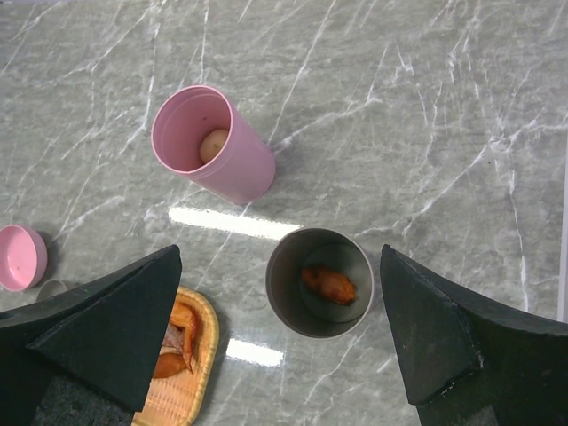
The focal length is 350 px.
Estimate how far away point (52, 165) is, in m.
0.639
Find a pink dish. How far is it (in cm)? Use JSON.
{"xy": [22, 246], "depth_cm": 60.5}
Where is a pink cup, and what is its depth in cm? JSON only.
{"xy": [240, 175], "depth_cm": 43.7}
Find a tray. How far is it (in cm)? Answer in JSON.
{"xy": [174, 398], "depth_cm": 48.1}
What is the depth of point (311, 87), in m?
0.540
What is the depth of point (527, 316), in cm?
7.8
